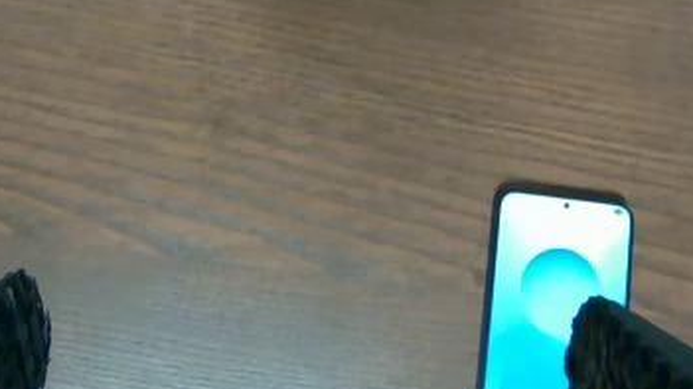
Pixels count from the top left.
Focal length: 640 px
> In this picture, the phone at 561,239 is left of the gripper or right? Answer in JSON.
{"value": "right"}
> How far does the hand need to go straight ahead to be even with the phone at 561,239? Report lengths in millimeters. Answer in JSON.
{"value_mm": 207}
